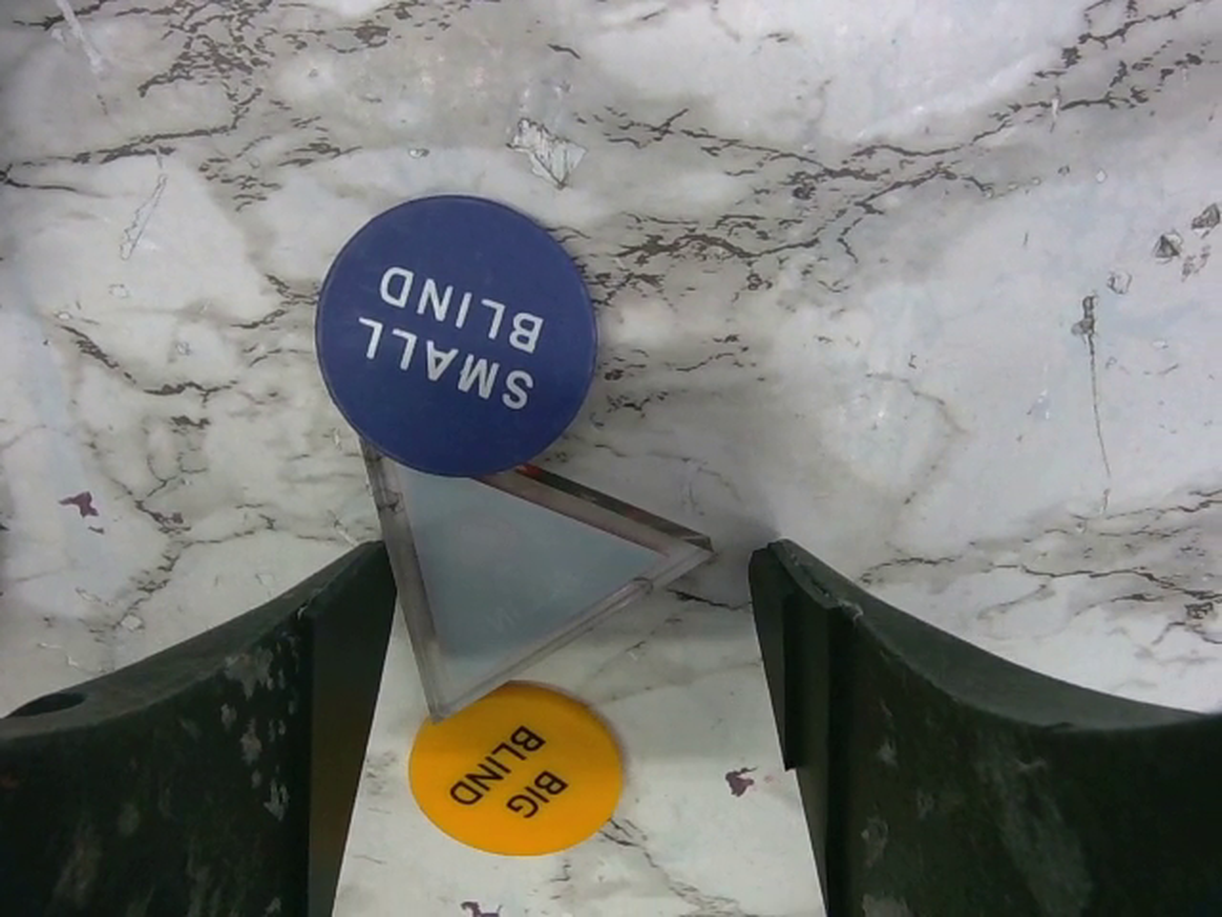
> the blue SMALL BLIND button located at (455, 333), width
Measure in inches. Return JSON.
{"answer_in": 1.8}
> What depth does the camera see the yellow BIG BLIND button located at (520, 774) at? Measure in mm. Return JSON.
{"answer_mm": 170}
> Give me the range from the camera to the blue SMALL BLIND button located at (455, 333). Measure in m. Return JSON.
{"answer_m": 0.123}
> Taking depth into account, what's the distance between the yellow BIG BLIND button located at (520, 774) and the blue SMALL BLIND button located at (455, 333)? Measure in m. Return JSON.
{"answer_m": 0.104}
